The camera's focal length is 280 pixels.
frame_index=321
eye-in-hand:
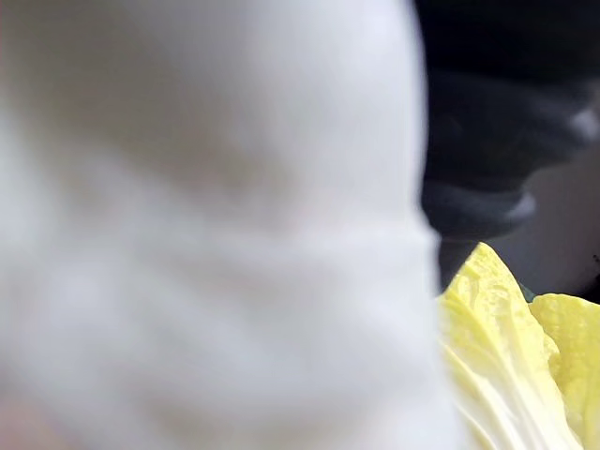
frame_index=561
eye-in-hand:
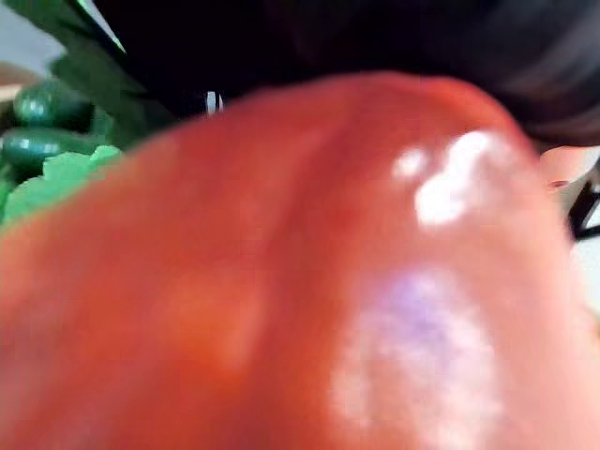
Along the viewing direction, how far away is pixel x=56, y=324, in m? About 0.047 m.
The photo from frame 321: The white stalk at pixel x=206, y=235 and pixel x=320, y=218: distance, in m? Just about 0.020 m.
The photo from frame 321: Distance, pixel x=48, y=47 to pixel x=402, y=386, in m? Roughly 0.082 m.
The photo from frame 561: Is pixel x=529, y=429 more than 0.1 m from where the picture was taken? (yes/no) No
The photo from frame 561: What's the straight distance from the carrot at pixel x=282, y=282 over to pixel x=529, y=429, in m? Looks like 0.062 m.
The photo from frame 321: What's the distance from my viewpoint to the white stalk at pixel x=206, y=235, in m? 0.050 m from the camera.
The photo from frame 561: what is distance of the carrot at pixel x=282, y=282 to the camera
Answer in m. I'd say 0.051 m.
